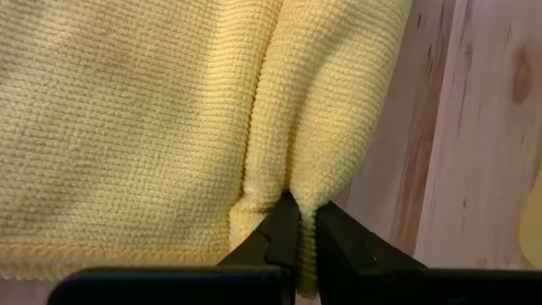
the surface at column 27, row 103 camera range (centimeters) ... 8.9
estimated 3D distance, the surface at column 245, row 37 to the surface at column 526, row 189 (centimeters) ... 16.2
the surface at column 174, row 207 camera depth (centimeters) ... 9.9
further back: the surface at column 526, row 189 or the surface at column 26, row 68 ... surface at column 526, row 189
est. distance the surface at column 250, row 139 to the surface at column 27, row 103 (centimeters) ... 6.7
